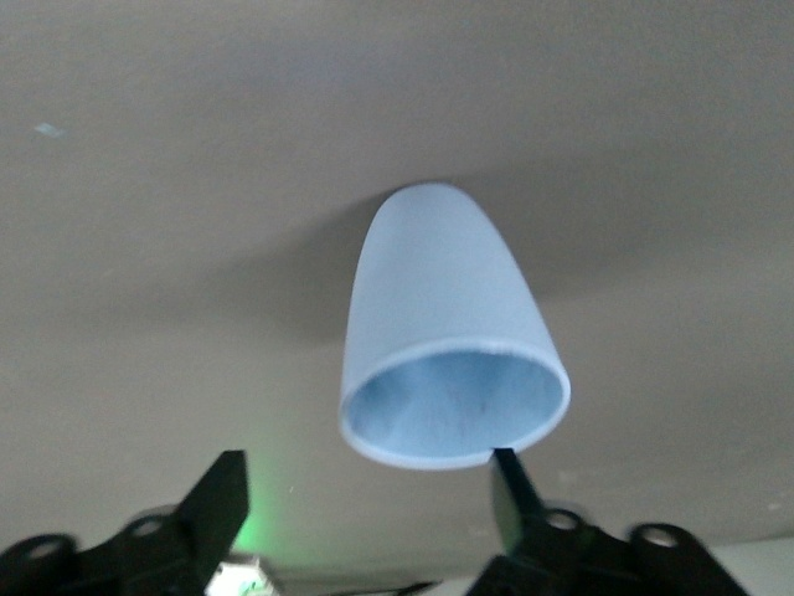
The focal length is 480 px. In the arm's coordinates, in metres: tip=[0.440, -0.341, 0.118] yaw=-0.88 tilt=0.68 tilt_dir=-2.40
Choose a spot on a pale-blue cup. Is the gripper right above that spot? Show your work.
Pale-blue cup: at (441, 312)
Spot straight below the gripper: (370, 433)
Error right in the image ≈ 0.026 m
Error up in the image ≈ 0.050 m
Image right, in the arm's axes = (cos(yaw), sin(yaw)) = (cos(-0.88), sin(-0.88)) = (0.637, -0.771)
Image up, in the arm's axes = (-sin(yaw), cos(yaw)) = (0.771, 0.637)
Move = error right × image right + error up × image up = 0.026 × (0.637, -0.771) + 0.050 × (0.771, 0.637) = (0.055, 0.012) m
Goal = tip + move = (0.440, -0.341) + (0.055, 0.012) = (0.495, -0.329) m
Length of the move = √(0.055² + 0.012²) = 0.056 m
Lined up (within 0.02 m)? 0.056 ≥ 0.02, so no
